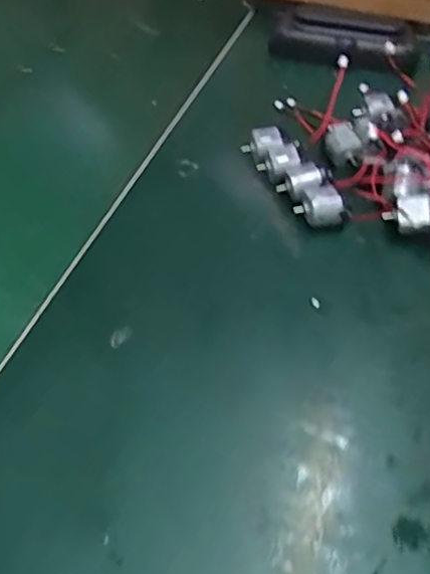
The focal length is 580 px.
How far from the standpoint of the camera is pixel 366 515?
19.7 centimetres

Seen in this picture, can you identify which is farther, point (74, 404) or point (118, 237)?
point (118, 237)

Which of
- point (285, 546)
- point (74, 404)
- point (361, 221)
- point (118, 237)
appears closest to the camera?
point (285, 546)

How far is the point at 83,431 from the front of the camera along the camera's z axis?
0.216 m

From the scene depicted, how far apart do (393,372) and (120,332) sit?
11.8 cm

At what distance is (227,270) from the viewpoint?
278mm

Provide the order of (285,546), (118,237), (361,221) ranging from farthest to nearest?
(361,221)
(118,237)
(285,546)

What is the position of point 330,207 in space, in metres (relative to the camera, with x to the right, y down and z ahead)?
(0.058, -0.040, 0.295)

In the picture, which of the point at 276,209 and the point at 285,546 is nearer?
the point at 285,546

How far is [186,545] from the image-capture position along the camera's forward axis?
18.6 cm

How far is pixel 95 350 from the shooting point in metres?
0.239

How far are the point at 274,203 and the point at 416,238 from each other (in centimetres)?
7.6

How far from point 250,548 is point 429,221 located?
0.185 metres

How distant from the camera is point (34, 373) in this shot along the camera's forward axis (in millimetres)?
226

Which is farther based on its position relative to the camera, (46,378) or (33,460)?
(46,378)

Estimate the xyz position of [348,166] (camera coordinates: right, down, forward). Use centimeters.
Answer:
(7.6, -6.9, 33.4)

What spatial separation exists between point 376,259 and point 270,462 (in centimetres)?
12.8

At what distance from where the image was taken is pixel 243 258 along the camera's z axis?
28.4 cm

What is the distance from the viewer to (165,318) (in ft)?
0.832

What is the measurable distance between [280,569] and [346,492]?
38mm

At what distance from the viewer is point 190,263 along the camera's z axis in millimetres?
276

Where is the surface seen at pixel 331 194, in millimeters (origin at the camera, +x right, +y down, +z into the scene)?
(59, -47, 295)

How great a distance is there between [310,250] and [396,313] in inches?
2.16
